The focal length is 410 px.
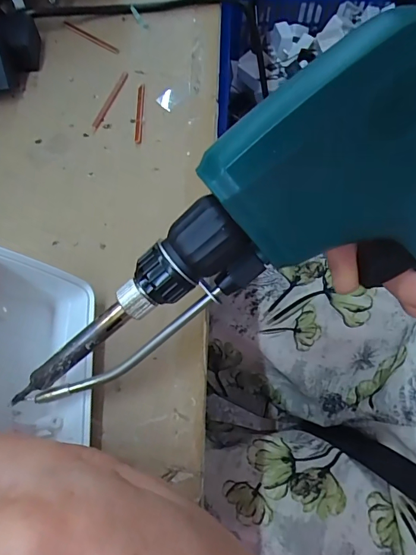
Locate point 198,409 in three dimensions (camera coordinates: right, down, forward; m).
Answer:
(-0.004, 0.054, 0.167)

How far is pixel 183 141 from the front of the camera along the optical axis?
227mm

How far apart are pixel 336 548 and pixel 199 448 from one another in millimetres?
200

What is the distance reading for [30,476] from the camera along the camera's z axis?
8.4cm

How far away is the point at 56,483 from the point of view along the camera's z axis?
0.081m

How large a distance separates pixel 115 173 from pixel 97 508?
174mm

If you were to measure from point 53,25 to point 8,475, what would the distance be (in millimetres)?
279

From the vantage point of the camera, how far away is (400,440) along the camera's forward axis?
12.27 inches

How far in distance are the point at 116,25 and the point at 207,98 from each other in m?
0.088

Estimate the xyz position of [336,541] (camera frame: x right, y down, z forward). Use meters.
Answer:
(0.091, 0.187, 0.290)

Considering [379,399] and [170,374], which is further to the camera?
[379,399]

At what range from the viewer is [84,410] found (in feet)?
0.513

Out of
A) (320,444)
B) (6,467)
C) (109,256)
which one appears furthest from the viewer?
(320,444)

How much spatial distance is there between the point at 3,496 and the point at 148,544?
0.030 meters

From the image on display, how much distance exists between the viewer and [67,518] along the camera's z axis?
0.075m

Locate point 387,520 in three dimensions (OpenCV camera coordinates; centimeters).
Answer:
(13.0, 17.6, 29.7)

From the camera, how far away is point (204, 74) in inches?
9.78

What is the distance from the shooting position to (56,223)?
20.6 cm

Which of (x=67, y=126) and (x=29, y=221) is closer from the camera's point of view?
(x=29, y=221)

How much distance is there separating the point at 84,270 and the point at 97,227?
0.024 m

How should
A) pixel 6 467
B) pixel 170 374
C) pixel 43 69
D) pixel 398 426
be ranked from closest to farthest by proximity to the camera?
1. pixel 6 467
2. pixel 170 374
3. pixel 43 69
4. pixel 398 426

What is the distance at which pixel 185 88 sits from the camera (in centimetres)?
24.6

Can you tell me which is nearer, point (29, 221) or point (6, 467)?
point (6, 467)
